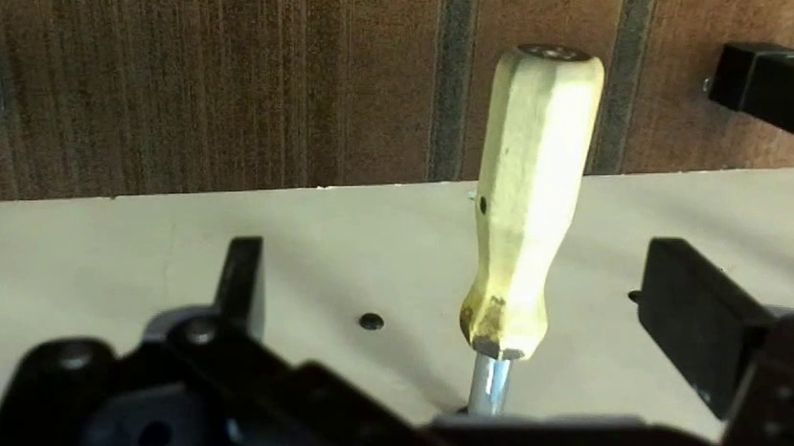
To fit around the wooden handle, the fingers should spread 3.4 cm.
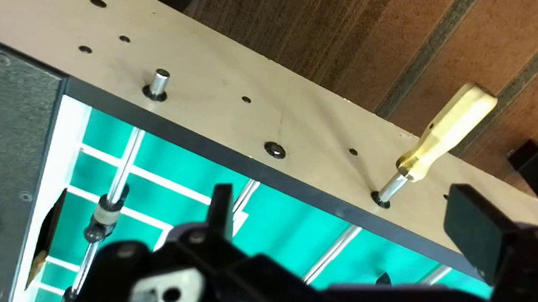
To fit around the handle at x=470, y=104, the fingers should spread 3.5 cm.
